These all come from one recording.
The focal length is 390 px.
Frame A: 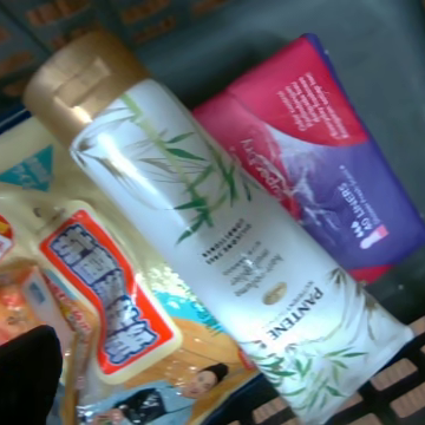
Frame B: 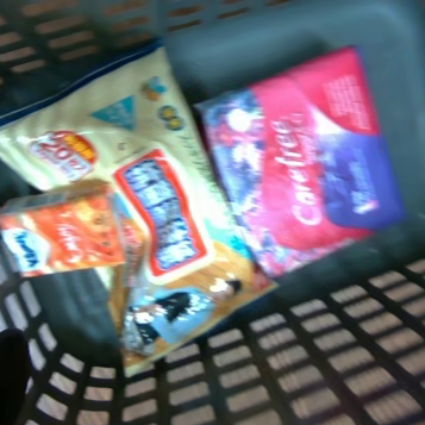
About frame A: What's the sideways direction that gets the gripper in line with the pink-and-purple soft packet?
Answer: right
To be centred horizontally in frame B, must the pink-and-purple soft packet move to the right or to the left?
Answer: left
